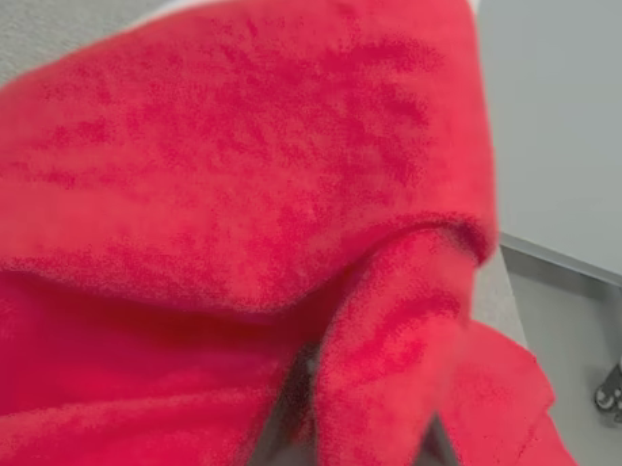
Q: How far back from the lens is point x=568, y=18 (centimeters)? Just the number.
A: 60.2
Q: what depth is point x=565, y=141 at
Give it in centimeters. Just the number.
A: 70.8
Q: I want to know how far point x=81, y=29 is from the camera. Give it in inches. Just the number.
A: 10.7
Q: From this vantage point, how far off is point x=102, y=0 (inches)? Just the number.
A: 11.5
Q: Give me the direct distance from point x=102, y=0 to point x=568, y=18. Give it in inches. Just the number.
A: 17.7
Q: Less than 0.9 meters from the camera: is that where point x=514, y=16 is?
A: yes
